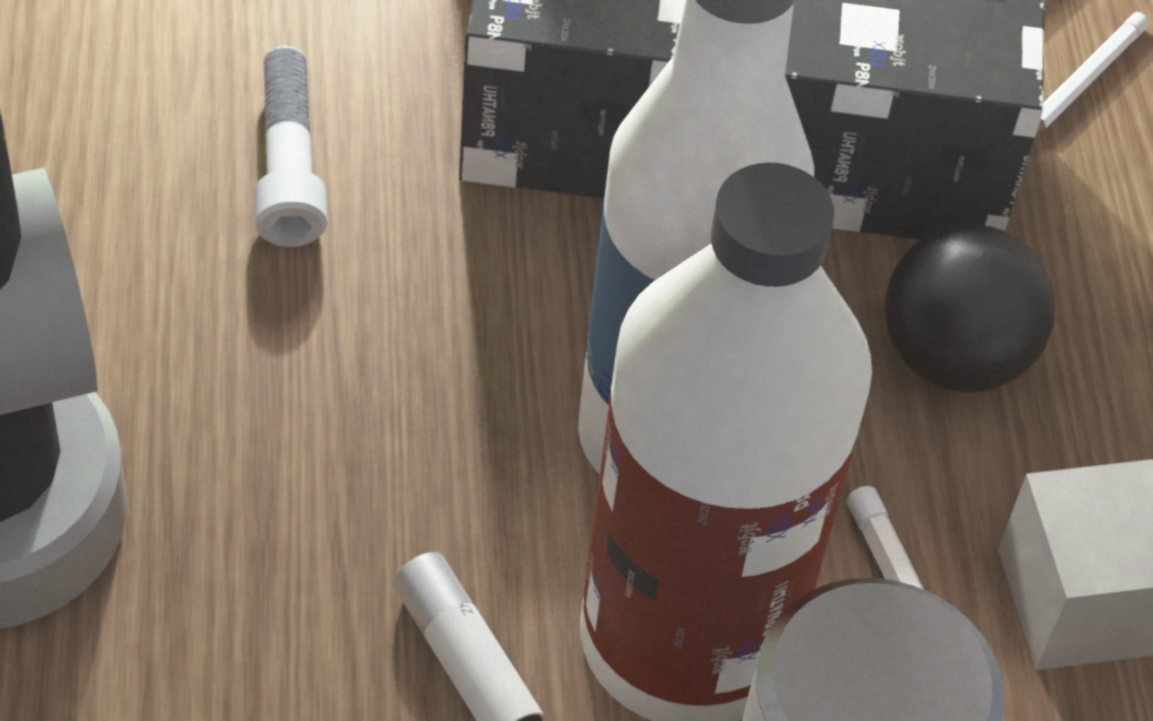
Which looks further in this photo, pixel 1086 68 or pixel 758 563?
pixel 1086 68

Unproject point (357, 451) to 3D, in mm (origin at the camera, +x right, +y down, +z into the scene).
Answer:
(-72, 30, 863)

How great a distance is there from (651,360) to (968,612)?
200 millimetres

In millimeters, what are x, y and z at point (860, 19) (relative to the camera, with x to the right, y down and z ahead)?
(96, -116, 886)

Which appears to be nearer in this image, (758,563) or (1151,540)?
(758,563)

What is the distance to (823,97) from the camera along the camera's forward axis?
87.6 cm

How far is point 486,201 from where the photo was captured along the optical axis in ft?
3.045

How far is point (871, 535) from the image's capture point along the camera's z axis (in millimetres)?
848

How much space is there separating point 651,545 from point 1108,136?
0.318m

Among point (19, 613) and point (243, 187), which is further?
point (243, 187)

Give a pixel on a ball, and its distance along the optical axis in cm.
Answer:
(969, 307), 85.1 cm

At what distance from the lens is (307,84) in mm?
936

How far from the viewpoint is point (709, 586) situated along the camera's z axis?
2.432 feet

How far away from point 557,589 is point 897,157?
0.193 meters

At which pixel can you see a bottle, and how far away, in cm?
[722, 452], 68.9 cm

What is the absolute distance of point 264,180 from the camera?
90.0 cm

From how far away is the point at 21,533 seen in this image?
2.610ft

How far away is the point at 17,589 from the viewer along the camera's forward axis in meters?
0.796

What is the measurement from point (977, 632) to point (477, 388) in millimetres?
238
